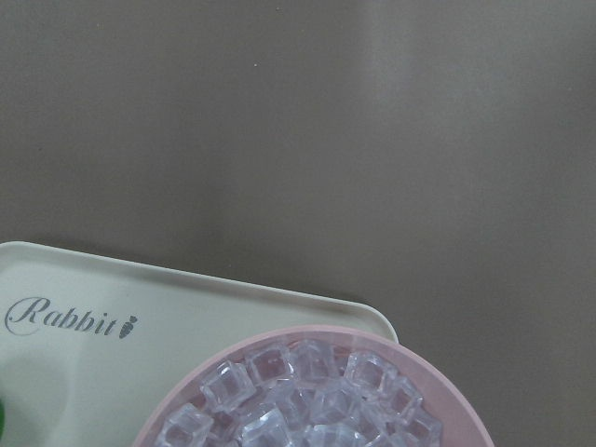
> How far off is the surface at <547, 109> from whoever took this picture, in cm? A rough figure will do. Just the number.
39
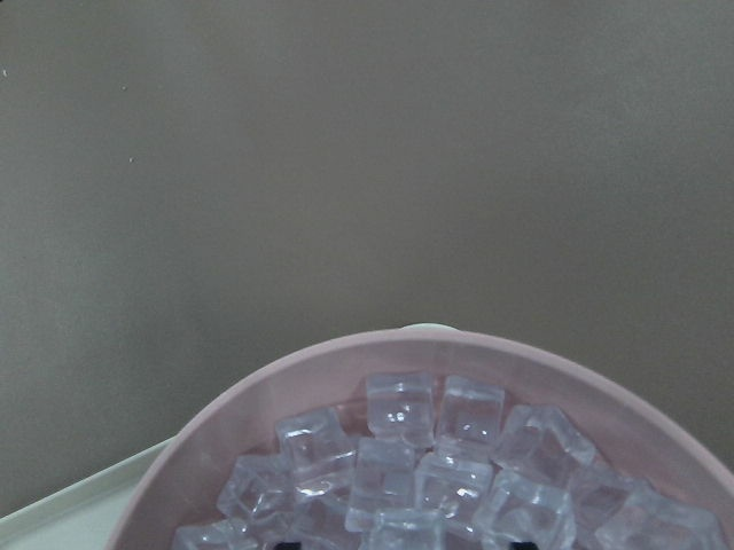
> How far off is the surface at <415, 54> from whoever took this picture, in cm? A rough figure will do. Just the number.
31
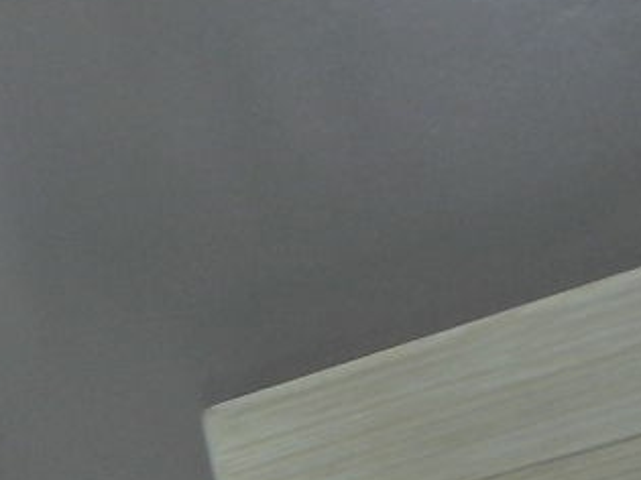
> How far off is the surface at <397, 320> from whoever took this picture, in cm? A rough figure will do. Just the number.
30
